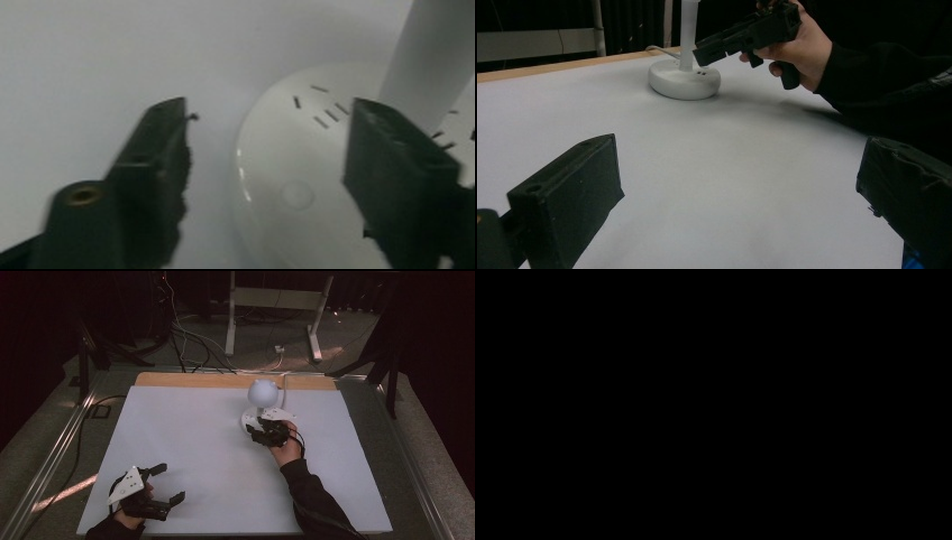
Quick one: depth of the small round button at 295,193 in inches? Leave out the unit. Answer: 5.6
Where along the depth axis is point 59,66, counting from the camera in inches? Leave out the unit. Answer: 8.8
What distance is point 108,109 from the camera at in inches? Leave out the unit. Answer: 8.0
What depth would a depth sensor at the camera report for point 15,36 in inches? Leave out the unit. Answer: 9.4
How far from the camera would you say point 383,211 is in inches? Leave out the unit. Answer: 3.3
Which is nearer to us in this shot, point 367,4 or point 371,264? Answer: point 371,264
what is distance between the small round button at 295,193 and point 367,4
Give it in inches. Leave out the unit. Answer: 7.1
For this image, determine the depth of point 249,262. Give it in inches. Leave out the unit. Answer: 6.1
